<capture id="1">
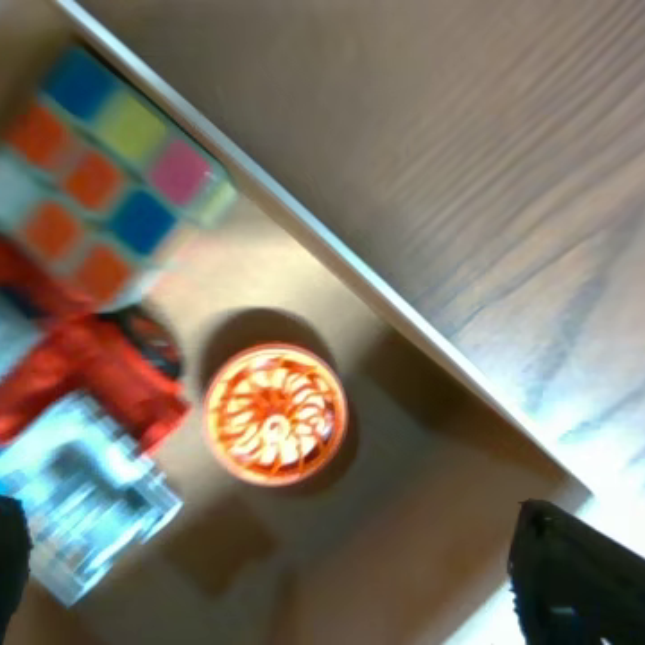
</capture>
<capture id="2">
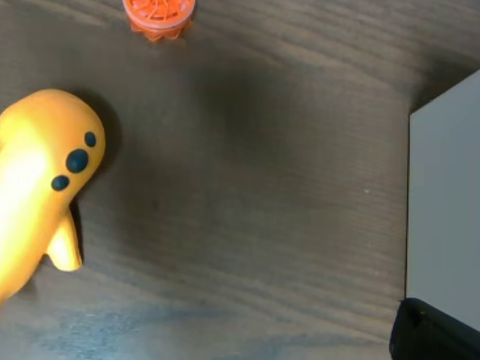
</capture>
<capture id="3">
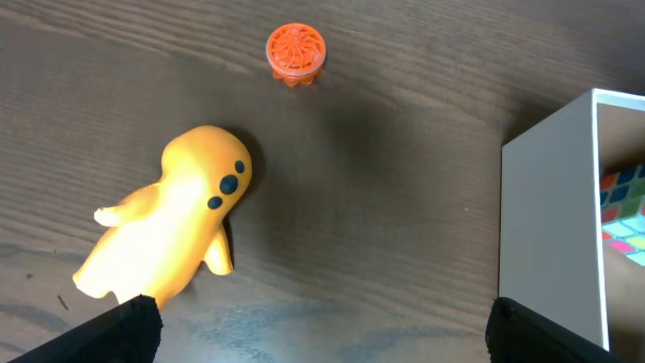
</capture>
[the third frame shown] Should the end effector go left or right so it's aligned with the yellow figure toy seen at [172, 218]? left
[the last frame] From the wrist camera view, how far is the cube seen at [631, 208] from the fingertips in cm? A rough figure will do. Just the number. 28
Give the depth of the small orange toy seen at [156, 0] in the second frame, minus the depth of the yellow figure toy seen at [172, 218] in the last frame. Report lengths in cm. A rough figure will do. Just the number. 8
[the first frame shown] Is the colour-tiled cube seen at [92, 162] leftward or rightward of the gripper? left
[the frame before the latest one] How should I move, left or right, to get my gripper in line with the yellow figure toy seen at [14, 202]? left
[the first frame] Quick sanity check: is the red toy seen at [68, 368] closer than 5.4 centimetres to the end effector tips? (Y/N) N
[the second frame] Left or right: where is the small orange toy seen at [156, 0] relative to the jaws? left
